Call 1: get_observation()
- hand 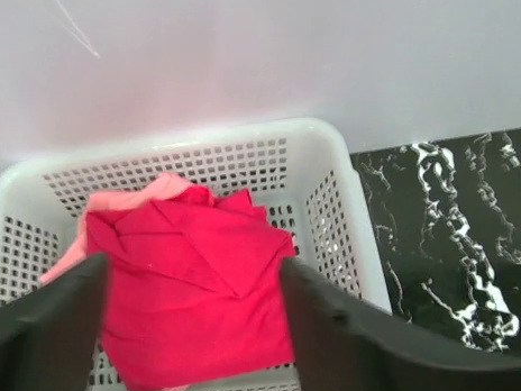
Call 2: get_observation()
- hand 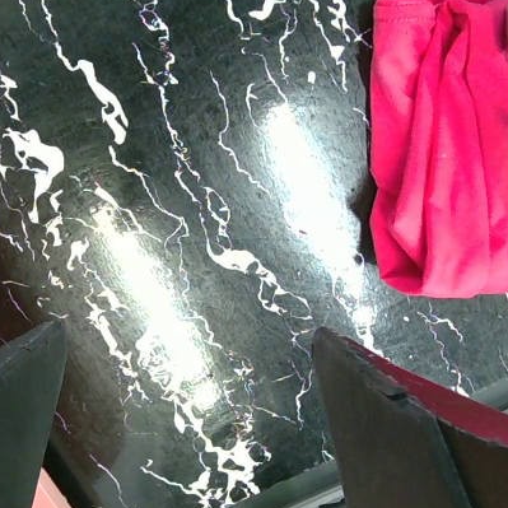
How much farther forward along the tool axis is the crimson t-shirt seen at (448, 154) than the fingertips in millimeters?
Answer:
Looks like 146 mm.
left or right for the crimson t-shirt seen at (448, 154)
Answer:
My answer: right.
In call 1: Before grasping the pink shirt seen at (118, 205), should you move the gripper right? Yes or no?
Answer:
No.
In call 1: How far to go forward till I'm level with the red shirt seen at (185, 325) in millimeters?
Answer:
106 mm.
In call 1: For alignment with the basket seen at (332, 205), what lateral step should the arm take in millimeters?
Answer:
Should be 123 mm to the right.
